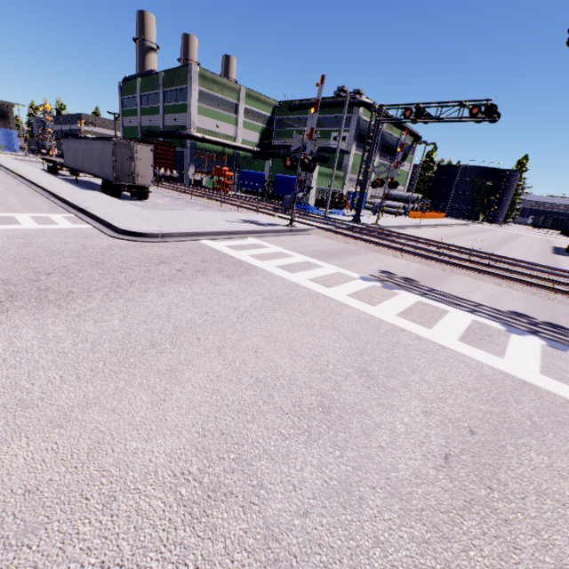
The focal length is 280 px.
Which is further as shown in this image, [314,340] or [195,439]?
[314,340]

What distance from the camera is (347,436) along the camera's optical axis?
3344 mm

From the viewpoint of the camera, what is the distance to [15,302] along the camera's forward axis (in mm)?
5086

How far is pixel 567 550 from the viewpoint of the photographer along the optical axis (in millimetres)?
2508

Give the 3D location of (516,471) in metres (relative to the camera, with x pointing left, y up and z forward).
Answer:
(-2.62, -2.11, 3.21)

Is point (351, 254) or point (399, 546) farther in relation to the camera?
point (351, 254)

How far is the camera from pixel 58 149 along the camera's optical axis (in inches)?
2719

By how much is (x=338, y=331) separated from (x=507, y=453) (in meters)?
3.05

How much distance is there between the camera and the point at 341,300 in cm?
741

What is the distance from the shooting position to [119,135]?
74.0 metres

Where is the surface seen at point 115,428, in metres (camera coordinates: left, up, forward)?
(1.80, -1.52, 3.02)

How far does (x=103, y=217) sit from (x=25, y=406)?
415 inches

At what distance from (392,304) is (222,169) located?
111 feet

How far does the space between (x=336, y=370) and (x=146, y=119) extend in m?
56.7

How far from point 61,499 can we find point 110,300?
13.0ft

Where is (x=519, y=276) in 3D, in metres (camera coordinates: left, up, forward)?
(-10.99, 0.39, 13.30)

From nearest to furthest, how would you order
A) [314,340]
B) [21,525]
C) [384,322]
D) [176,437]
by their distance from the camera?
[21,525] → [176,437] → [314,340] → [384,322]

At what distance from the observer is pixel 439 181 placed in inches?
2874

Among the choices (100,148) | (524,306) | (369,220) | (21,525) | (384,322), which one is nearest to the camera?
(21,525)

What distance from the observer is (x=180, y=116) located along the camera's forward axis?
40438 mm

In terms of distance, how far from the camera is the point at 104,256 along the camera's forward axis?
806cm

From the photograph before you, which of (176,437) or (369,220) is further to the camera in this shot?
(369,220)

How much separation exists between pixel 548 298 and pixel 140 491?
13.7m
